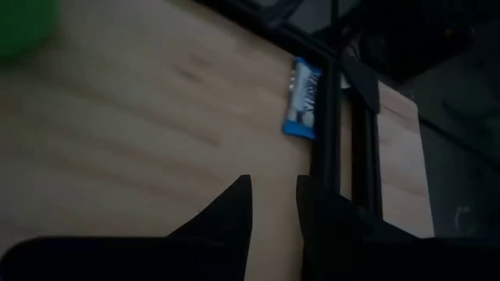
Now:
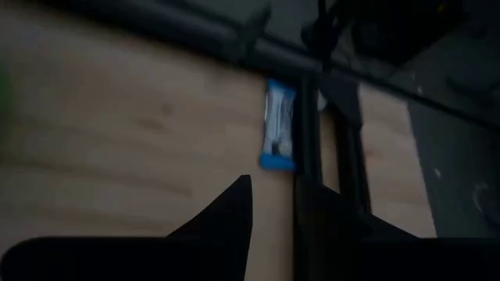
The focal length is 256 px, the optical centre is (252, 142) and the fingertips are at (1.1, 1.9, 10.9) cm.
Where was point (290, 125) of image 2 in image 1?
[314, 100]
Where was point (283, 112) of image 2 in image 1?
[309, 87]
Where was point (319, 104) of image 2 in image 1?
[342, 87]
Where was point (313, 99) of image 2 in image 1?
[337, 82]
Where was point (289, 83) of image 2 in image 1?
[315, 64]
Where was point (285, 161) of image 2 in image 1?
[307, 131]
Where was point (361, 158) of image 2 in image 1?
[376, 142]
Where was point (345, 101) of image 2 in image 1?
[366, 89]
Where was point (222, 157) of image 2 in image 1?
[249, 117]
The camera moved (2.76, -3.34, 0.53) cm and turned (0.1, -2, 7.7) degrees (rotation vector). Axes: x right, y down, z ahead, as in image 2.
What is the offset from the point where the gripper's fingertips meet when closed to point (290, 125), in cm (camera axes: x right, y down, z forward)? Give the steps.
Match in image 1: (314, 100)
Lens distortion: small
Corrected for the turn = (314, 100) rotated by (-0.1, 2, -7.7) degrees = (317, 91)
Disparity in y = 91 - 125 = -34 px
Pixels from centre = 91 - 142 = -51 px
Depth = (focal length * move down - pixels from centre * move ahead) / disparity = (256 * (-3.34) - (-51) * 0.53) / (-34) = (-855.04 - (-27.03)) / (-34) = -828.01 / (-34) = 24.4 cm
Right of the camera = (x - centre x) * depth / focal length = (290 - 252) * 24.4 / 256 = 3.6 cm
Down from the camera = (y - centre y) * depth / focal length = (125 - 142) * 24.4 / 256 = -1.6 cm
Offset = (right, down, depth) - fingertips = (3.6, -1.6, 24.4) - (1.1, 1.9, 10.9) = (2.5, -3.5, 13.5) cm
Is that point where the fingertips would close? no
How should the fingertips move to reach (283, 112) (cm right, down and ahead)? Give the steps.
Match in image 1: (309, 87)
Lens distortion: small
Corrected for the turn = (309, 87) rotated by (-0.1, 2, -7.7) degrees = (310, 79)
Disparity in y = 79 - 112 = -33 px
Pixels from centre = 79 - 142 = -63 px
Depth = (focal length * move down - pixels from centre * move ahead) / disparity = (256 * (-3.34) - (-63) * 0.53) / (-33) = (-855.04 - (-33.39)) / (-33) = -821.65 / (-33) = 24.9 cm
Right of the camera = (x - centre x) * depth / focal length = (283 - 252) * 24.9 / 256 = 3.0 cm
Down from the camera = (y - centre y) * depth / focal length = (112 - 142) * 24.9 / 256 = -2.9 cm
Offset = (right, down, depth) - fingertips = (3.0, -2.9, 24.9) - (1.1, 1.9, 10.9) = (1.9, -4.8, 14.0) cm
Is that point where the fingertips would close? no
